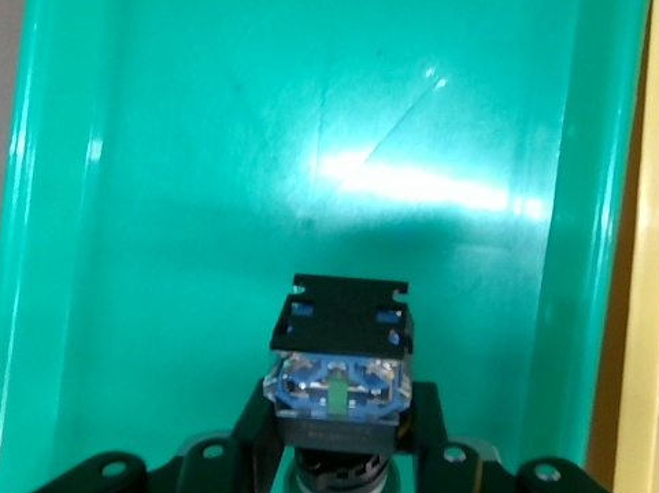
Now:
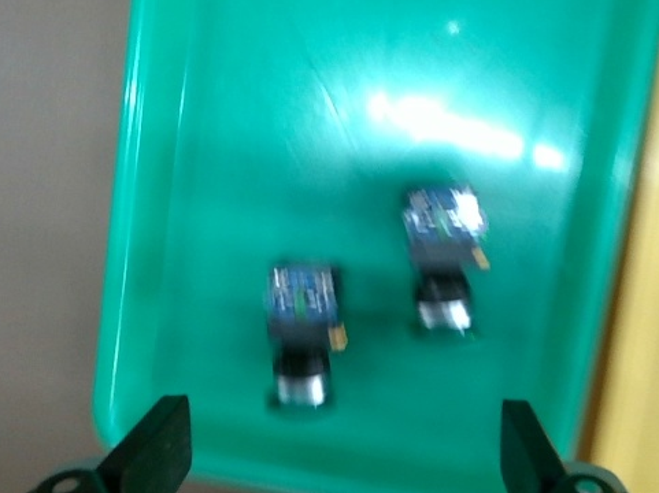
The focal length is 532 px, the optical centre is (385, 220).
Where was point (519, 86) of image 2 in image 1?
[484, 108]
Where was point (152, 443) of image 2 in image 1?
on the gripper
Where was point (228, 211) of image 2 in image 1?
[144, 267]
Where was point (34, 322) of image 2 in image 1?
out of view
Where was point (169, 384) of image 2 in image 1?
hidden
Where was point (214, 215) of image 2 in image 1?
[128, 272]
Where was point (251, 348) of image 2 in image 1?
[173, 435]
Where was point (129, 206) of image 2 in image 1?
[17, 263]
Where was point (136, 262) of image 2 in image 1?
[27, 332]
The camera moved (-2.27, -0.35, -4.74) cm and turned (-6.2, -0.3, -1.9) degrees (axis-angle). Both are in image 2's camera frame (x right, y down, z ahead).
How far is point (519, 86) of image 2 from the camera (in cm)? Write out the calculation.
Match in image 1: (484, 108)
Lens distortion: small
Without the rotation = (484, 108) rotated by (6.2, 0.3, 1.9) degrees = (495, 50)
Parallax in y = 50 - 86 = -36 px
Pixels from centre = 50 - 220 = -170 px
Depth = (focal length * move down - pixels from centre * move ahead) / parallax = (532 * (-0.35) - (-170) * (-4.74)) / (-36) = (-186.2 - 805.8) / (-36) = -992 / (-36) = 27.6 cm
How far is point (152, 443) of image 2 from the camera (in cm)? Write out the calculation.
Match in image 1: it moves with the camera, so can't triangulate
Depth ≈ 12.5 cm
